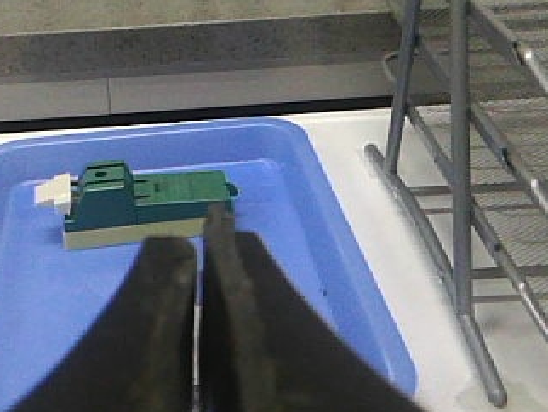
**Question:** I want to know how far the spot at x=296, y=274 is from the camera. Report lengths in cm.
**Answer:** 55.7 cm.

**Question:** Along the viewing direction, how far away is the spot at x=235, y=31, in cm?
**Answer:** 71.2 cm.

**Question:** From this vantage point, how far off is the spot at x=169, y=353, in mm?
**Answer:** 88 mm.

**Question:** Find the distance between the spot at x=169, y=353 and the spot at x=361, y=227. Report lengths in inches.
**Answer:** 20.7 in.

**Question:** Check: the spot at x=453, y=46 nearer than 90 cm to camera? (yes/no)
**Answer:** Yes.

